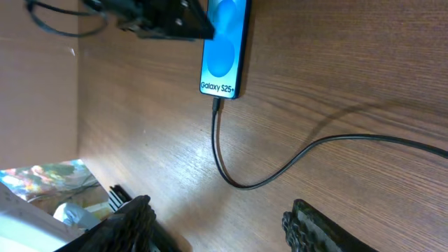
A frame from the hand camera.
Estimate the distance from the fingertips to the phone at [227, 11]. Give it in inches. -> I estimate 11.1 inches.
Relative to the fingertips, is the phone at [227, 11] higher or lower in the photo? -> The phone at [227, 11] is higher in the photo.
